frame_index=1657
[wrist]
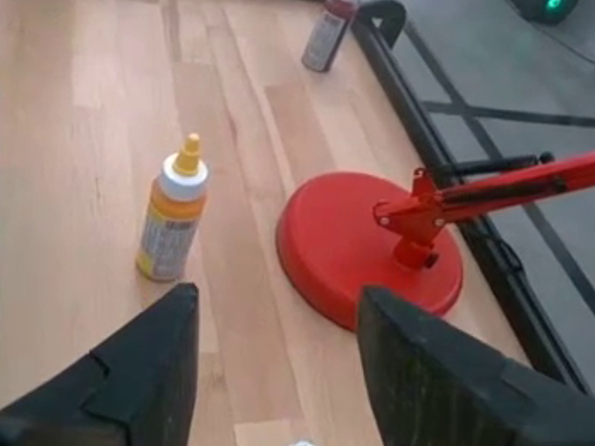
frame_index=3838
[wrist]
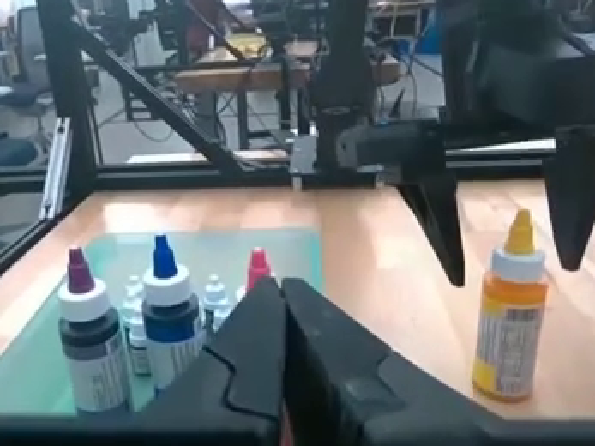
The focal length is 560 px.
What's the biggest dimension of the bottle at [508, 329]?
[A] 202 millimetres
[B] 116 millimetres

[B] 116 millimetres

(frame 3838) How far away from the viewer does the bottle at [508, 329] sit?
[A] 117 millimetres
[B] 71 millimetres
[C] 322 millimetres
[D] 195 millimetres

[C] 322 millimetres

